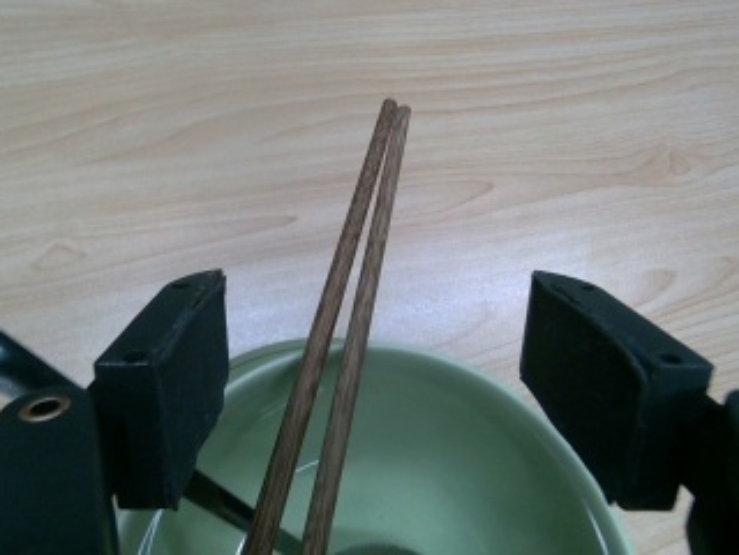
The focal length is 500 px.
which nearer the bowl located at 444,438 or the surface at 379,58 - the bowl located at 444,438
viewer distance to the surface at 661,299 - 9.3 in
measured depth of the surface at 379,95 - 10.5 in
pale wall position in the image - no pale wall in view
